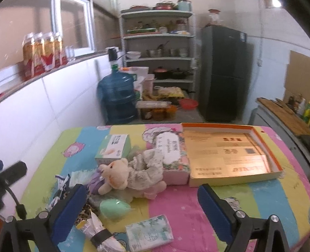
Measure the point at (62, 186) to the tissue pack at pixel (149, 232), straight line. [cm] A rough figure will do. Approx. 23 cm
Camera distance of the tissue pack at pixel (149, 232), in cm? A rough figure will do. Approx. 19 cm
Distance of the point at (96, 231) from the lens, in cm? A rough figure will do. Approx. 18 cm
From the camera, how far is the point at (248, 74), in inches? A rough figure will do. Approx. 67 in
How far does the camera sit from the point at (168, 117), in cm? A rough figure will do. Approx. 113 cm
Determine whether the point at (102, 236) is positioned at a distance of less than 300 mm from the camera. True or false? True
